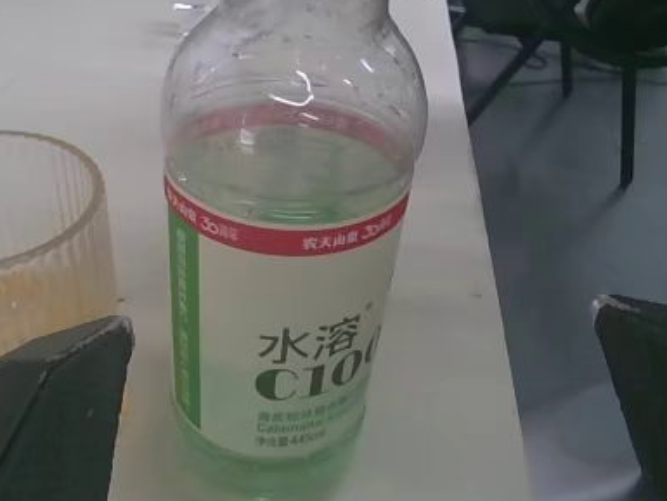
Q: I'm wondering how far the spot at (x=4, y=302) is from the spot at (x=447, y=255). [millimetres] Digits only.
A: 203
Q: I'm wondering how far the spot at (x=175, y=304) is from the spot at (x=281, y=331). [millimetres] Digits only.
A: 31
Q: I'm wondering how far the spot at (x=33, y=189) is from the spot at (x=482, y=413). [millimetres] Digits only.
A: 172
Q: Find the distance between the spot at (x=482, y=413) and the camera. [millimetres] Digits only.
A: 250
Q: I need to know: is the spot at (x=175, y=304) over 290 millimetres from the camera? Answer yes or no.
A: no
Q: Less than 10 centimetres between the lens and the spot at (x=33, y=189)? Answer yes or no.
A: no
